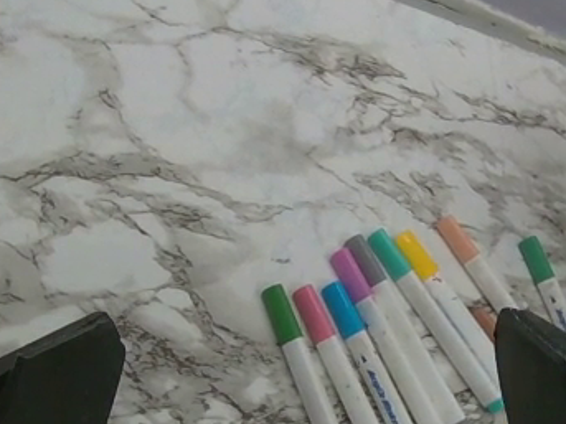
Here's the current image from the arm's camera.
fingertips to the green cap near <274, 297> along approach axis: 11.0cm
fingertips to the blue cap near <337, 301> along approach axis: 11.7cm
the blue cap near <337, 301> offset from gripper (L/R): right 0.8cm
